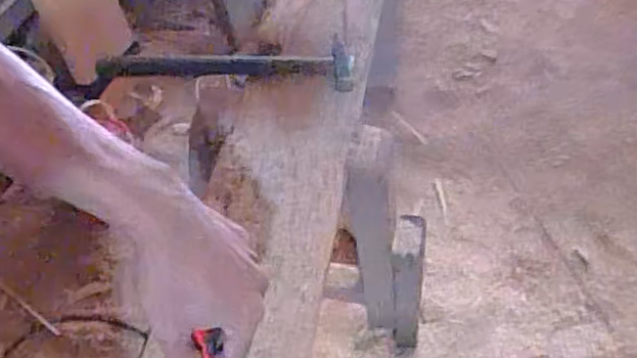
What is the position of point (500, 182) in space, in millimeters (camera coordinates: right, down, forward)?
(509, 10, 1857)

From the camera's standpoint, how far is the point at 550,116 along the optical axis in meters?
2.068

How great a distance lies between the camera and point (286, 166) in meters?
0.753

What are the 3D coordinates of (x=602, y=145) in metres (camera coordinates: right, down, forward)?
(0.862, -0.101, 2.010)

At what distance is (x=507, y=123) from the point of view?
202.2cm

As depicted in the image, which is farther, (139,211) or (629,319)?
(629,319)

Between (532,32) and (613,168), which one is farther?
(532,32)

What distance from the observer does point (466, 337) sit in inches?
55.97

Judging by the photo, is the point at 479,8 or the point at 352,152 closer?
the point at 352,152

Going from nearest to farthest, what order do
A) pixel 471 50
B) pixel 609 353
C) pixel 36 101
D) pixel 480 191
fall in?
1. pixel 36 101
2. pixel 609 353
3. pixel 480 191
4. pixel 471 50

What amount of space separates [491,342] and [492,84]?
3.149ft

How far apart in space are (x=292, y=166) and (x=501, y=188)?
1208 mm

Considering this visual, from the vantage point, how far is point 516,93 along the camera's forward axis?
2110 millimetres

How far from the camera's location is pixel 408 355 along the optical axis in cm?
138.6

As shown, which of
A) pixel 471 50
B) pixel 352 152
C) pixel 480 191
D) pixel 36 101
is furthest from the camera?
pixel 471 50

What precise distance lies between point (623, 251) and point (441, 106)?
650 mm

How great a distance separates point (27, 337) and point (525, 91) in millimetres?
1580

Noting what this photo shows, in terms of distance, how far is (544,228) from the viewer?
1763 mm

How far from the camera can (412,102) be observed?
1.992 m

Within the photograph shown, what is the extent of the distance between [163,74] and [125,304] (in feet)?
2.732

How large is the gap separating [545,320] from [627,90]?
0.997m

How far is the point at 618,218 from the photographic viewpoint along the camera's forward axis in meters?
1.837

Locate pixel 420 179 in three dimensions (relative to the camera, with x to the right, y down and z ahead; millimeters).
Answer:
(274, 1, 1783)
